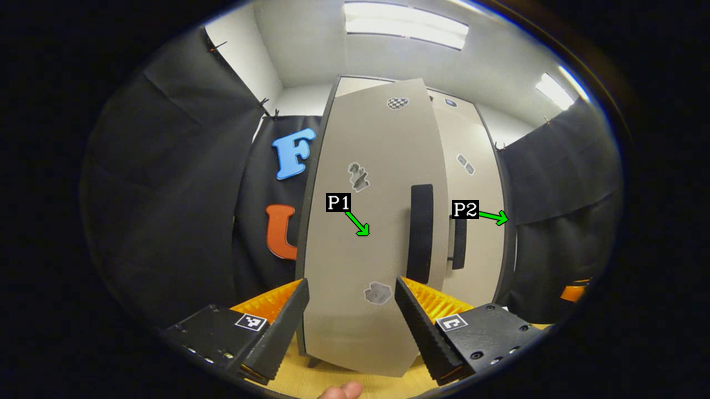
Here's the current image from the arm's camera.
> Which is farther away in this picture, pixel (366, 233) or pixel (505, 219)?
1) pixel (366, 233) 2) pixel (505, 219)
2)
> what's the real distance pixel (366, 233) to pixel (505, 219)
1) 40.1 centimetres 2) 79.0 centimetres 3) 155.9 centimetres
1)
